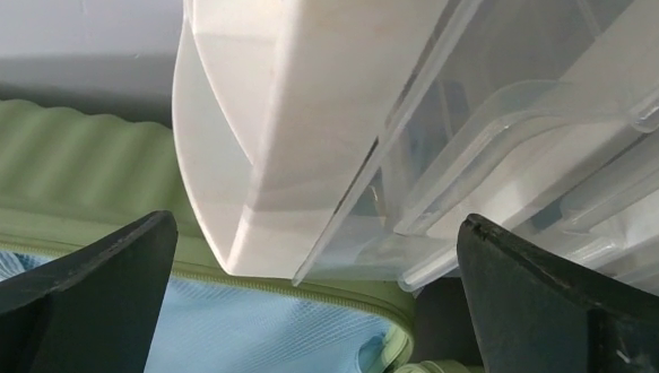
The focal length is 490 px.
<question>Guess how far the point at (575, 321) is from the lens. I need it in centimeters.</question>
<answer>8.2</answer>
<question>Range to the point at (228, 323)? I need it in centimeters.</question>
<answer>34.5</answer>
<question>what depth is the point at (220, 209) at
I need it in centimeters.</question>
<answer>21.9</answer>
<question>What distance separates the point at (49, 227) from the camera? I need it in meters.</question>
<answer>0.241</answer>
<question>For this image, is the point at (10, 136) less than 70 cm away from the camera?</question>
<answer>Yes.</answer>
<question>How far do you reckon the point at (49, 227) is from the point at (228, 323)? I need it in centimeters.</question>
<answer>14.6</answer>
